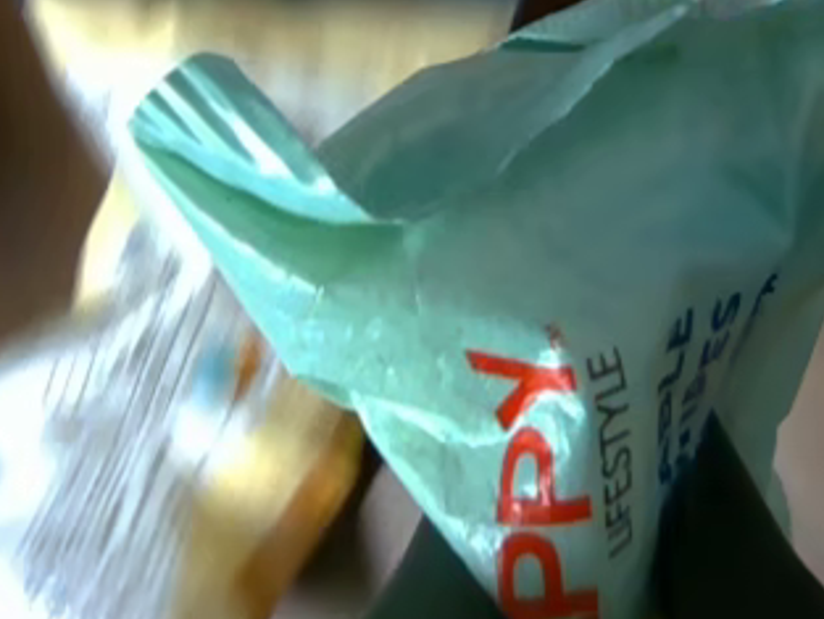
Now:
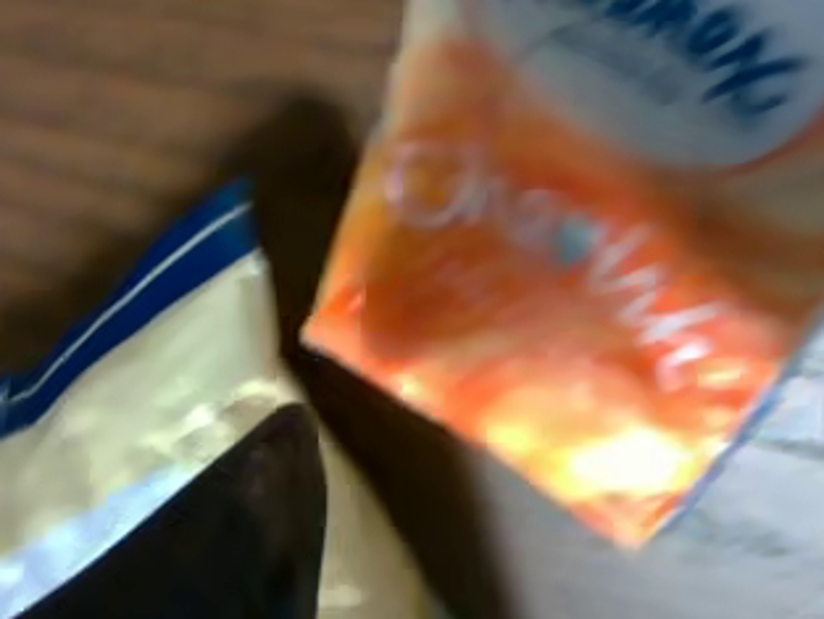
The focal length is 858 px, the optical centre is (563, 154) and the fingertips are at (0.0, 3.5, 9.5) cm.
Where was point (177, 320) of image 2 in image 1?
[444, 4]
